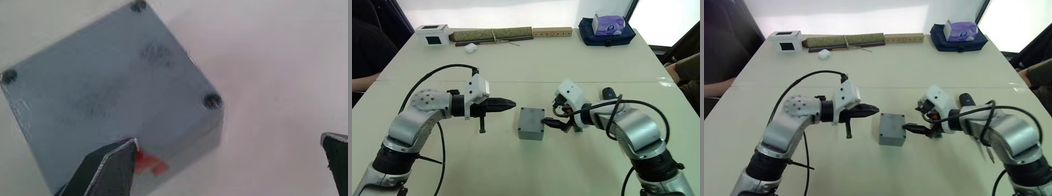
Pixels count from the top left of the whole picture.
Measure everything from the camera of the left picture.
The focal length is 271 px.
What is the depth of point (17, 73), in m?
0.121
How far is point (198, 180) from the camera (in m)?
0.152
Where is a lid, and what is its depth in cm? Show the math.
Location: (105, 108)
Edge pixels: (34, 154), (196, 66)
Size in the image = √((196 - 34)² + (154 - 66)²) = 184 px
Actual size ≈ 7.6 cm
Depth = focal length · actual size / size in the image = 271 · 7.6 / 184 = 11.2 cm
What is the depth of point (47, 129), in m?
0.110
